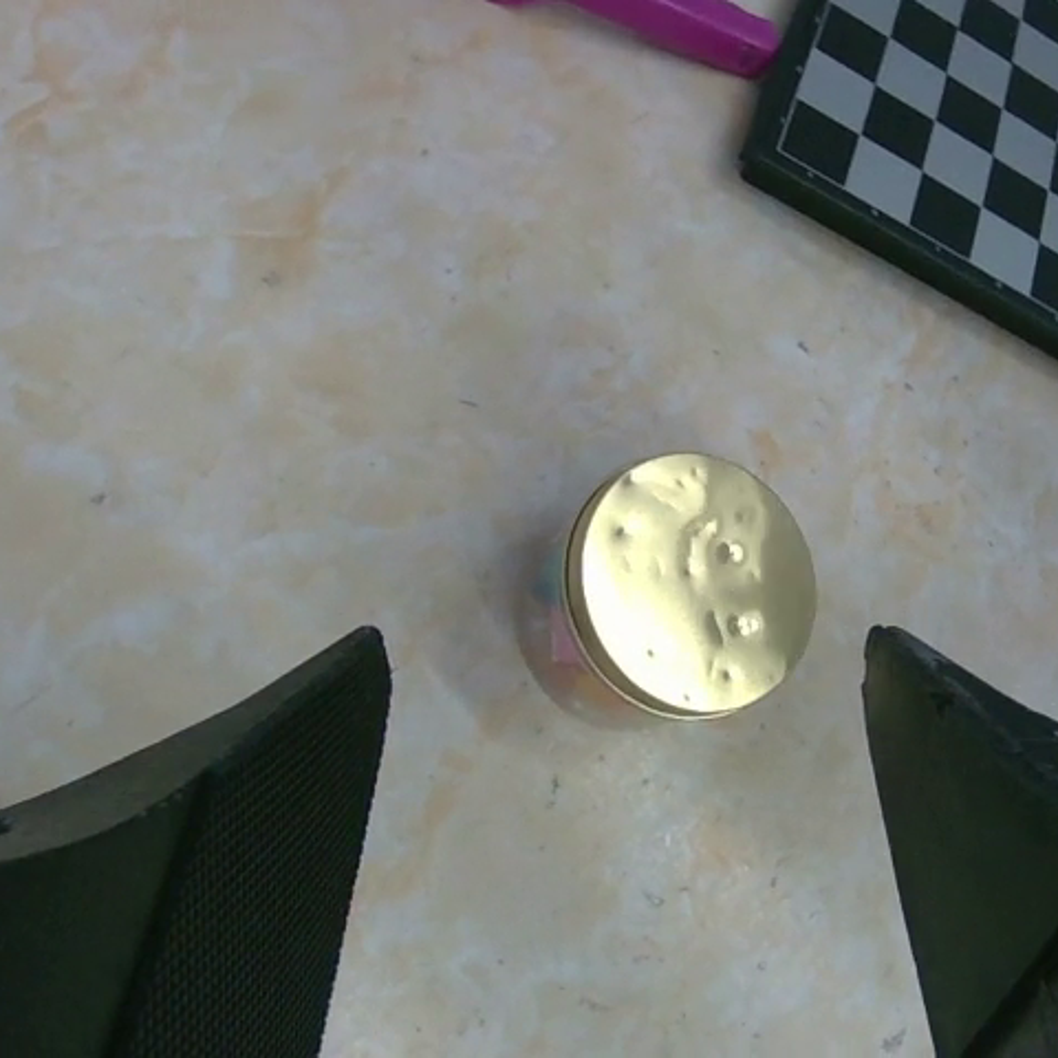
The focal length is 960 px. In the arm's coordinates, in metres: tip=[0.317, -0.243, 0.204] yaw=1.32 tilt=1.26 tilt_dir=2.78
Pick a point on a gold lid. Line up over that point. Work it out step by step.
Gold lid: pixel (691, 585)
Going straight down, the gripper lands at: (435, 782)
Offset right in the image ≈ 0.063 m
Offset up in the image ≈ 0.054 m
Image right, in the arm's axes = (cos(yaw), sin(yaw)) = (cos(1.32), sin(1.32)) = (0.248, 0.969)
Image up, in the arm's axes = (-sin(yaw), cos(yaw)) = (-0.969, 0.248)
Move = offset right × image right + offset up × image up = 0.063 × (0.248, 0.969) + 0.054 × (-0.969, 0.248) = (-0.037, 0.074) m
Goal = tip + move = (0.317, -0.243) + (-0.037, 0.074) = (0.280, -0.169) m
Length of the move = √((-0.037)² + 0.074²) = 0.083 m
Already lined up (within 0.02 m)? 0.083 ≥ 0.02, so no
